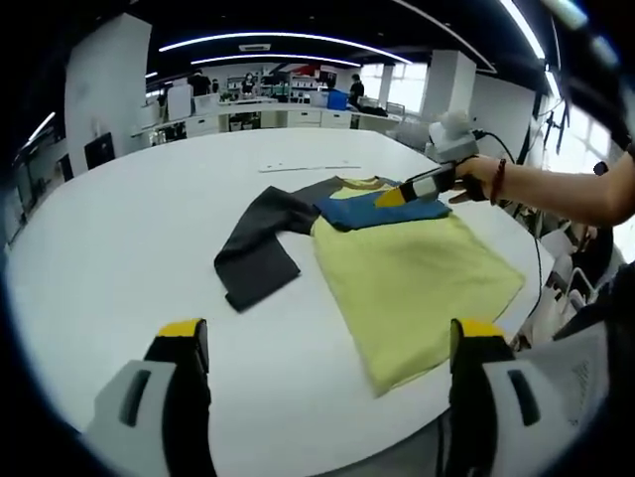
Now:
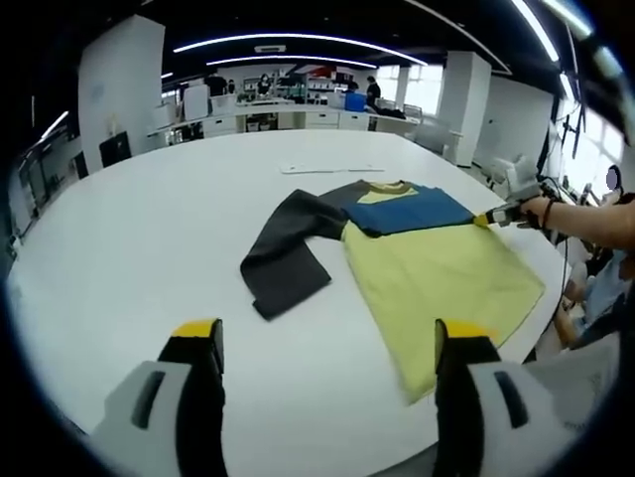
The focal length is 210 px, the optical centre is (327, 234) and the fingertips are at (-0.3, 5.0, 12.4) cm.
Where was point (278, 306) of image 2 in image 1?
[249, 298]
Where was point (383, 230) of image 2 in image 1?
[353, 224]
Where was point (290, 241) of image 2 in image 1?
[262, 236]
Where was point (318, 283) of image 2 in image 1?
[288, 276]
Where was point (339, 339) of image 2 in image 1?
[307, 330]
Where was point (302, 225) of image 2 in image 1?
[274, 220]
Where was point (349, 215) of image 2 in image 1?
[320, 210]
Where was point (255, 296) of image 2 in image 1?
[228, 289]
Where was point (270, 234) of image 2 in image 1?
[243, 229]
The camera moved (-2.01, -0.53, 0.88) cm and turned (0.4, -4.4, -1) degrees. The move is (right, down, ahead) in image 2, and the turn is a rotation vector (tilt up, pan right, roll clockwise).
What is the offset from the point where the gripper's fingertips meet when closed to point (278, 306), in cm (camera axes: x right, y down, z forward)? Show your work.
Match in image 1: (249, 298)
Lens distortion: too large to triangulate
Depth: about 21.6 cm
Right of the camera: about -5.4 cm
Down from the camera: about 7.9 cm
From the fingertips = (right, down, depth) - fingertips = (-5.4, 7.9, 21.6) - (-0.3, 5.0, 12.4) = (-5.1, 2.9, 9.2) cm
Would closing now pinch that exact spot? no
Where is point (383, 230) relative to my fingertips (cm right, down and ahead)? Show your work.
Match in image 1: (353, 224)
Lens distortion: too large to triangulate
Depth: about 32.8 cm
Right of the camera: about 9.0 cm
Down from the camera: about -0.7 cm
From the fingertips = (right, down, depth) - fingertips = (9.0, -0.7, 32.8) - (-0.3, 5.0, 12.4) = (9.3, -5.7, 20.4) cm
Would closing now pinch that exact spot? no
